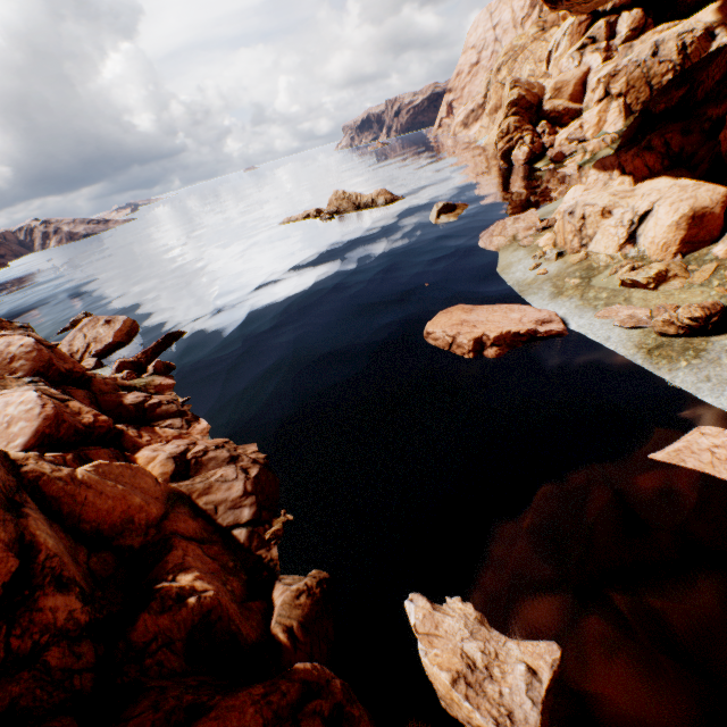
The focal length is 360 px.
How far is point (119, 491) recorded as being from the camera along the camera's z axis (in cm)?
739

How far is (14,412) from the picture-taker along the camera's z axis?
9141 mm

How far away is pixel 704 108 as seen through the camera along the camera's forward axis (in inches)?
562

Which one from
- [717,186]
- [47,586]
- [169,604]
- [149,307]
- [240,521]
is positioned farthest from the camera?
[149,307]

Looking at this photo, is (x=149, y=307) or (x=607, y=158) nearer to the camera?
(x=607, y=158)

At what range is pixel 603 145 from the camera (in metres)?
34.0

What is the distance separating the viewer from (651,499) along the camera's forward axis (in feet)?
26.2

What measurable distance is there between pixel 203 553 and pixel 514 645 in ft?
21.2

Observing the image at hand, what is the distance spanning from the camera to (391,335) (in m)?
16.9

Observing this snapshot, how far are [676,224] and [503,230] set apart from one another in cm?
1153

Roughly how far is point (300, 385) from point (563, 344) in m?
10.3

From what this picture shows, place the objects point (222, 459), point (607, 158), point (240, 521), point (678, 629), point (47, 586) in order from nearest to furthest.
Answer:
point (47, 586) < point (678, 629) < point (240, 521) < point (222, 459) < point (607, 158)

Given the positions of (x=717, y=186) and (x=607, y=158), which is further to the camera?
(x=607, y=158)

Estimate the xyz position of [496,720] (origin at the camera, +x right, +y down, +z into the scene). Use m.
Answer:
(1.97, 5.28, 5.38)

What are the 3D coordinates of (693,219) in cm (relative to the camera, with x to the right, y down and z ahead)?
(1106, -481, 1218)

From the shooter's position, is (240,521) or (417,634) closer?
(417,634)

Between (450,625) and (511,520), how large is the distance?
2677 millimetres

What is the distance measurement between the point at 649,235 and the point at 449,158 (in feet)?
188

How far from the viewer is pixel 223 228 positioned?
60.9 meters

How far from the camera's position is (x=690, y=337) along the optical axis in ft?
35.9

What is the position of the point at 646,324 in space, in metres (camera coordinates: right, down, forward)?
(9.37, -1.30, 12.02)

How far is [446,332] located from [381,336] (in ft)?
11.2

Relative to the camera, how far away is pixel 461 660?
20.1ft
